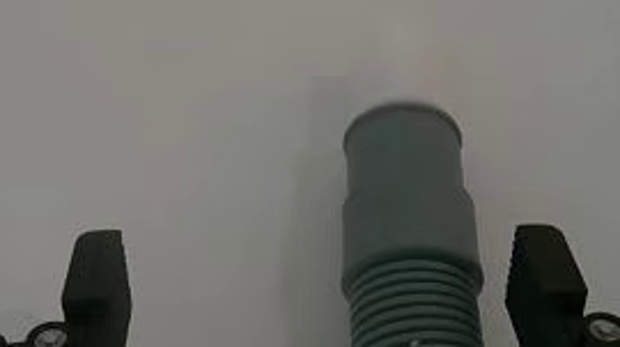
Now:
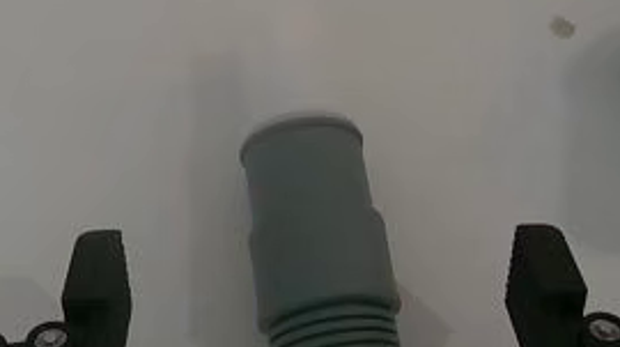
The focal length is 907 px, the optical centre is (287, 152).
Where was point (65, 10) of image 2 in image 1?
[202, 28]
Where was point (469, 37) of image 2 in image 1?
[573, 70]
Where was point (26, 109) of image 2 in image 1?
[159, 101]
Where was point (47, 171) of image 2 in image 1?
[170, 150]
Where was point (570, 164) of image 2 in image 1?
out of view
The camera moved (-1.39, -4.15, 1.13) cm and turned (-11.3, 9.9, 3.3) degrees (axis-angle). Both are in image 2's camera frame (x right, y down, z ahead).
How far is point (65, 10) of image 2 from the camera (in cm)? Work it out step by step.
Match in image 1: (202, 28)
Lens distortion: small
Without the rotation = (202, 28) rotated by (11.3, -9.9, -3.3) degrees = (18, -159)
Shift in y = -159 − 10 = -169 px
Pixels from centre = -159 − 152 = -311 px
Depth = (focal length × move down − pixels from centre × move ahead) / shift = (907 × (-4.15) − (-311) × 1.13) / (-169) = (-3764.05 − (-351.43)) / (-169) = -3412.62 / (-169) = 20.2 cm
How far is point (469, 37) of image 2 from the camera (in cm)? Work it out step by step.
Match in image 1: (573, 70)
Lens distortion: small
Without the rotation = (573, 70) rotated by (11.3, -9.9, -3.3) degrees = (405, -122)
Shift in y = -122 − 37 = -159 px
Pixels from centre = -122 − 152 = -274 px
Depth = (focal length × move down − pixels from centre × move ahead) / shift = (907 × (-4.15) − (-274) × 1.13) / (-159) = (-3764.05 − (-309.62)) / (-159) = -3454.43 / (-159) = 21.7 cm
